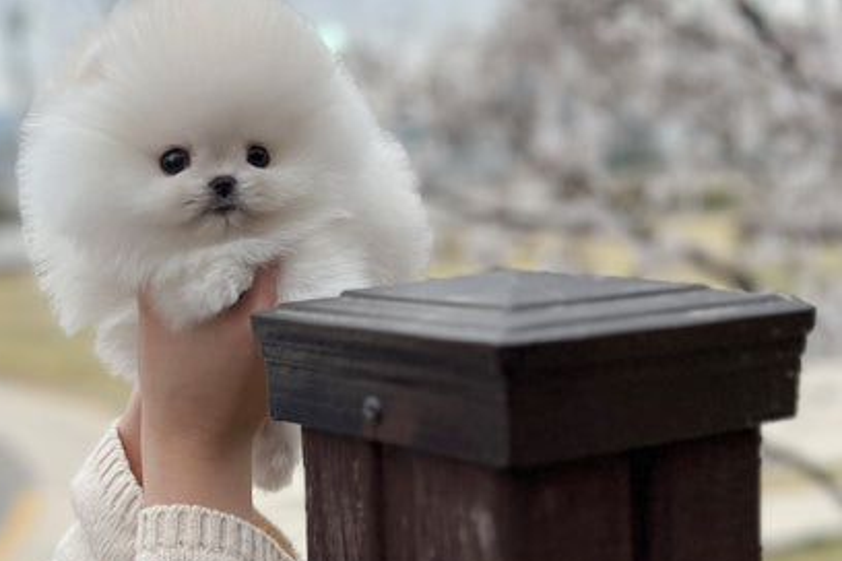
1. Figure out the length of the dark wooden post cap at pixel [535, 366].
The true length of the dark wooden post cap at pixel [535, 366], not its pixel size, is 20.0 centimetres.
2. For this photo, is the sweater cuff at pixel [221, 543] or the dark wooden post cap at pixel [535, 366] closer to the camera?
Of the two, the sweater cuff at pixel [221, 543] and the dark wooden post cap at pixel [535, 366], the one nearest the camera is the dark wooden post cap.
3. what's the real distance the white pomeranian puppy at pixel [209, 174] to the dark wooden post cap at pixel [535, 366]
The straight-line distance between the white pomeranian puppy at pixel [209, 174] and the dark wooden post cap at pixel [535, 366] is 28.3 centimetres.
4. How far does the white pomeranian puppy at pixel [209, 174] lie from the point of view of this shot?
The distance between the lens and the white pomeranian puppy at pixel [209, 174] is 99.4 centimetres.
